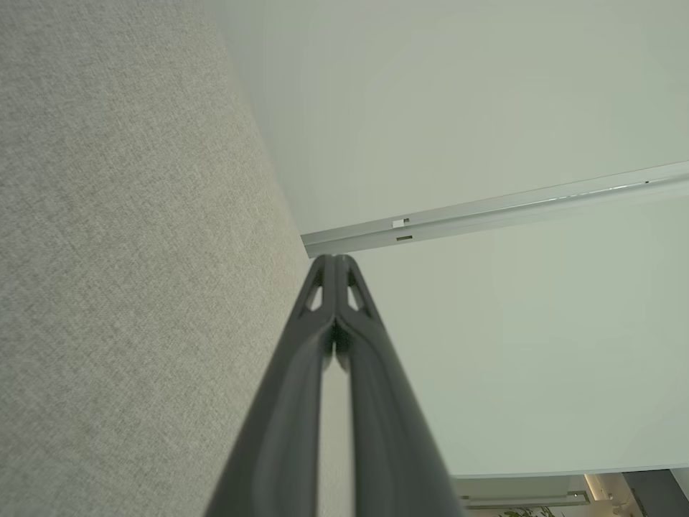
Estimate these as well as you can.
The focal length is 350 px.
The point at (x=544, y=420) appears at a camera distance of 109.0 centimeters.
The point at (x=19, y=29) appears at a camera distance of 13.1 centimeters.
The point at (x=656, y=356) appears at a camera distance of 92.0 centimeters.
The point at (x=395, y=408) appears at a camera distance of 6.1 centimeters.
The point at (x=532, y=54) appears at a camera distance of 57.8 centimeters.
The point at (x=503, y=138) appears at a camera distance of 66.1 centimeters.
